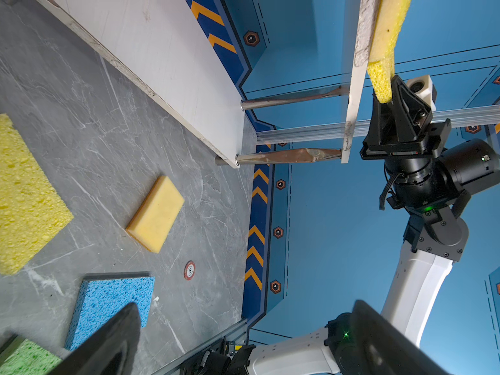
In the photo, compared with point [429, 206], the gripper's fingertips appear lower.
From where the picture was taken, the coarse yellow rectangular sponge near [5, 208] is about 0.201 metres away.
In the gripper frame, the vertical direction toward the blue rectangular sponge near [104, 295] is down.
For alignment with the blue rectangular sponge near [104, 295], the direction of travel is left.
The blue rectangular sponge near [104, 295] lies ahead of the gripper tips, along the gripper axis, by 0.150 metres.
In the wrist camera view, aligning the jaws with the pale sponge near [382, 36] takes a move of 0.131 metres right and 0.116 metres up.
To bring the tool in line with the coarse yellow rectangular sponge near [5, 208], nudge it left.
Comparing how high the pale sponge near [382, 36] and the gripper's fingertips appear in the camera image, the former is higher.
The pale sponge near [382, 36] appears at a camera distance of 0.204 metres.
